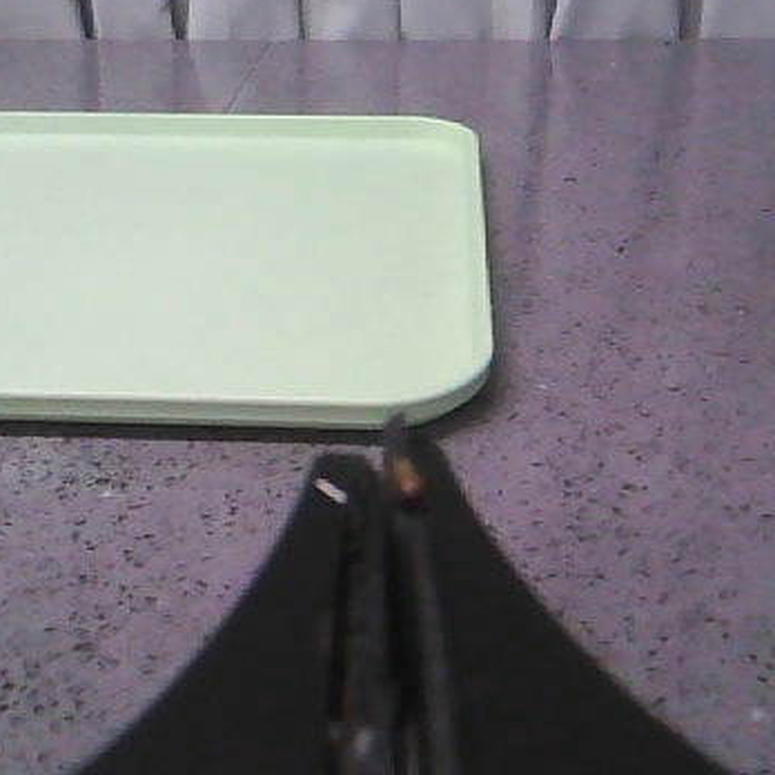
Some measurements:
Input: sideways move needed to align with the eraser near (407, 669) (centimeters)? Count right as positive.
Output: Not in view.
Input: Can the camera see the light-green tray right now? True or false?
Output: True.
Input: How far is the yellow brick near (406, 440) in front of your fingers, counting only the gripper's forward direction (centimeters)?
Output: Not in view.
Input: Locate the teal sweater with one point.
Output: Not in the image.
